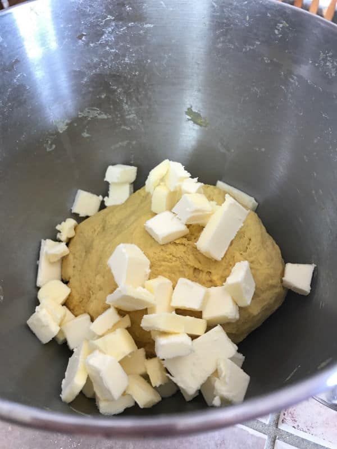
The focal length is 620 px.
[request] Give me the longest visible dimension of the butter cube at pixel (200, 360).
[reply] End to end, the butter cube at pixel (200, 360) spans about 4.0 centimetres.
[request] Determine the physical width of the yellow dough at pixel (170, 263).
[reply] The width of the yellow dough at pixel (170, 263) is 13.9 centimetres.
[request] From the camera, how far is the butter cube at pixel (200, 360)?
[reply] The butter cube at pixel (200, 360) has a depth from the camera of 36.0 centimetres.
